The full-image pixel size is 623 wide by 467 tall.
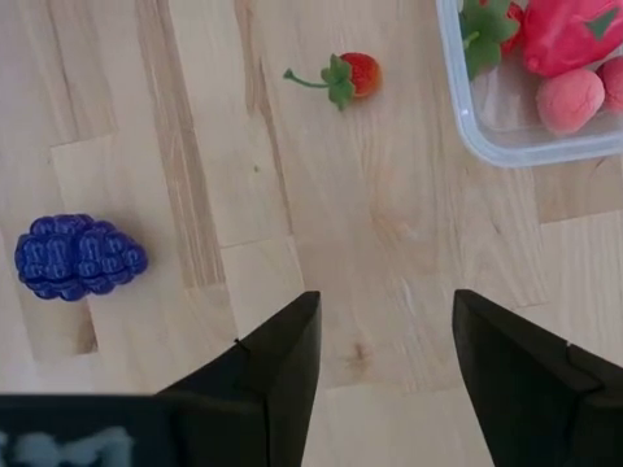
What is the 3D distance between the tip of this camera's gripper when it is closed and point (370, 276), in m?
0.139

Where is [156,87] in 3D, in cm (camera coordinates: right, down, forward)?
(-9.1, -8.6, 25.4)

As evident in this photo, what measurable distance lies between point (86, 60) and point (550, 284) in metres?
0.304

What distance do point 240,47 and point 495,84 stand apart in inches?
5.71

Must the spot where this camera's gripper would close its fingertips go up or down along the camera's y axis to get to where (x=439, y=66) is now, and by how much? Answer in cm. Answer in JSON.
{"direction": "up", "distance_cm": 11.2}

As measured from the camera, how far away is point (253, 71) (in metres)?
0.244

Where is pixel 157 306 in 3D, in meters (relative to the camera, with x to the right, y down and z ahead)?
(-0.096, 0.046, 0.269)

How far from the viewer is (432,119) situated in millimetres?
230

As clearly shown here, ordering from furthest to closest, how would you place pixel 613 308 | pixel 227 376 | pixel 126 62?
pixel 126 62
pixel 613 308
pixel 227 376

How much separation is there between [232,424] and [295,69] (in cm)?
22.4

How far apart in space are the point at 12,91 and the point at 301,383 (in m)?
0.287

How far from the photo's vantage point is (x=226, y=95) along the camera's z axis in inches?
9.76

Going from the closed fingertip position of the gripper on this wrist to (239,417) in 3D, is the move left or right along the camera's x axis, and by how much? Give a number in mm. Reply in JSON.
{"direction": "left", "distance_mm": 28}

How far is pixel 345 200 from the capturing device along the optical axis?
24.3cm

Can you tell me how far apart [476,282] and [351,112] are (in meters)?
0.122

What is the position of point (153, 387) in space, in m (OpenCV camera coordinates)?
(-0.101, 0.099, 0.276)

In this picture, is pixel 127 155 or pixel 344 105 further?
pixel 127 155

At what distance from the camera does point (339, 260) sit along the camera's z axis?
0.247m

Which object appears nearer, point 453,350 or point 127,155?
point 453,350

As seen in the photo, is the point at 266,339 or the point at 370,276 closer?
the point at 266,339

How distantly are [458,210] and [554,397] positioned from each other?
185 mm

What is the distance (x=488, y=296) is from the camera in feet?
0.771

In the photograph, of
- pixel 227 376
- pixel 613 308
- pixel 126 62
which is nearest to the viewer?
pixel 227 376

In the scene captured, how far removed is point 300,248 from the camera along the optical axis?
9.86 inches

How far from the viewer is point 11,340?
0.948ft

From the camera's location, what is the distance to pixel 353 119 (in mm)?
238

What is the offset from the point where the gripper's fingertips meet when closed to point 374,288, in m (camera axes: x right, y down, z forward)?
(0.018, 0.013, 0.138)
